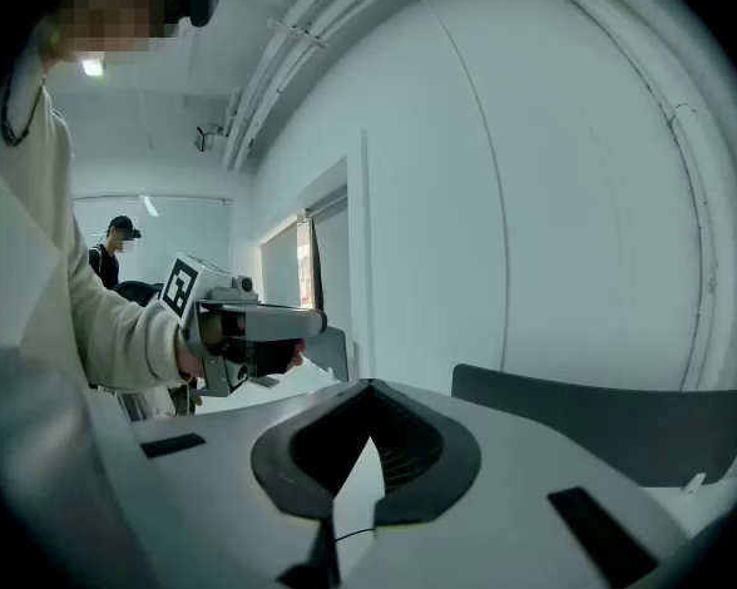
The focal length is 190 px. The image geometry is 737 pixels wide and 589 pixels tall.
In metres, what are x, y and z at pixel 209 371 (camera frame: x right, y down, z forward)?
(-0.178, 0.088, 0.168)

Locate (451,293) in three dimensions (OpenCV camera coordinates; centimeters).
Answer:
(24.4, -0.1, 52.5)

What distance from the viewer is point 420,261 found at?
0.588 m

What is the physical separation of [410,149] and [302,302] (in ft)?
4.203

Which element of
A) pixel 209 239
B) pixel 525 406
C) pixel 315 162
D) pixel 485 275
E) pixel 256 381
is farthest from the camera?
pixel 209 239

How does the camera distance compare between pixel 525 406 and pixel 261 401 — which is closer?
pixel 525 406

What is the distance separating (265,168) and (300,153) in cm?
96.0

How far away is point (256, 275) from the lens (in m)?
2.177

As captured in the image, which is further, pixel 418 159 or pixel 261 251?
pixel 261 251

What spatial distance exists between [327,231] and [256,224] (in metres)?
1.227

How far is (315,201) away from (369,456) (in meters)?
1.416

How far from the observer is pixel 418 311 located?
1.989 ft

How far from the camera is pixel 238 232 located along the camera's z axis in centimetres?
198.6

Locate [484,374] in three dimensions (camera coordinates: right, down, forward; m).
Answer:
(0.240, 0.167, 0.340)

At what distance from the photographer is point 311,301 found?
1380mm

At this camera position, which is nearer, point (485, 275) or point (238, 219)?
point (485, 275)

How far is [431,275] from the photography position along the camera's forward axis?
56.4 cm

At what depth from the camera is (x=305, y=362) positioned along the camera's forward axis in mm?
940

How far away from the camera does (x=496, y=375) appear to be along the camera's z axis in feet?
1.056

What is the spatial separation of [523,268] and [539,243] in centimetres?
7.4

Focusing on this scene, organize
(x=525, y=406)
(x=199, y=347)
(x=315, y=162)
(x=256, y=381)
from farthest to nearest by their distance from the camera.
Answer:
(x=315, y=162)
(x=256, y=381)
(x=525, y=406)
(x=199, y=347)

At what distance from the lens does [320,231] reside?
51.19 inches

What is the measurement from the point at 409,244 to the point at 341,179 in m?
0.683
